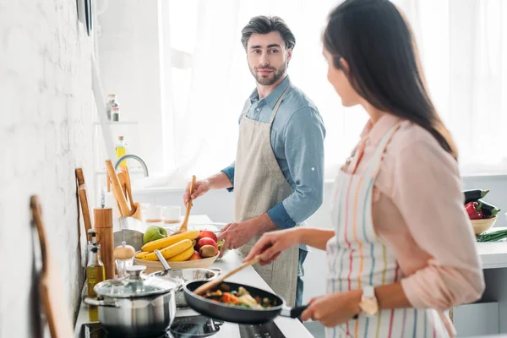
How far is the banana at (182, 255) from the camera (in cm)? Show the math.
Opposite edges: (168, 261), (193, 248)
Physical size ~ 9.2 cm
Apparent size = sqrt((193 - 168)**2 + (261 - 248)**2) = 28 px
Focal length ~ 570 px
Depth = focal length * physical size / apparent size = 570 * 9.2 / 28 = 187.3 cm
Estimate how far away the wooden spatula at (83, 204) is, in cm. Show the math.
Opposite edges: (77, 167), (88, 240)
Physical size ~ 21.7 cm
Apparent size = sqrt((88 - 77)**2 + (240 - 167)**2) = 74 px
Depth = focal length * physical size / apparent size = 570 * 21.7 / 74 = 167.1 cm
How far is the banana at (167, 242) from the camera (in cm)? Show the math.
Opposite edges: (141, 249), (199, 232)
Physical size ~ 20.4 cm
Apparent size = sqrt((199 - 141)**2 + (249 - 232)**2) = 60 px
Depth = focal length * physical size / apparent size = 570 * 20.4 / 60 = 193.8 cm
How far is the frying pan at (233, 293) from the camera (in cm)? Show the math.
Opposite edges: (183, 294), (300, 314)
Physical size ~ 22.6 cm
Apparent size = sqrt((300 - 183)**2 + (314 - 294)**2) = 119 px
Depth = focal length * physical size / apparent size = 570 * 22.6 / 119 = 108.3 cm
